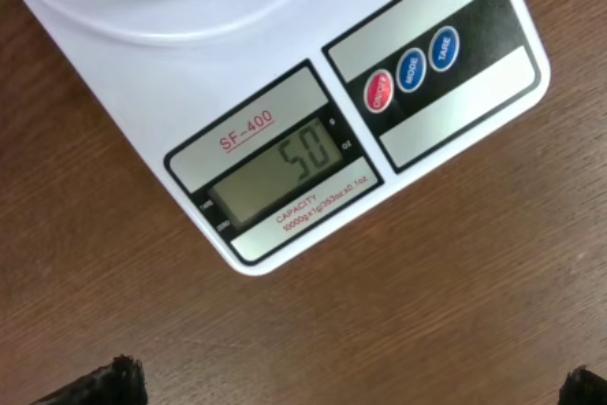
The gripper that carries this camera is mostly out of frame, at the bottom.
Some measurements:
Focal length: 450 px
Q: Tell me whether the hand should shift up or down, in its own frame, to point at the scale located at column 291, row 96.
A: up
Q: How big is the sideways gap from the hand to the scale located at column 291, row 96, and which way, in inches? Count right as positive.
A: -1.0
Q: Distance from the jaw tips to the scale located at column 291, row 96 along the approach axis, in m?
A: 0.101
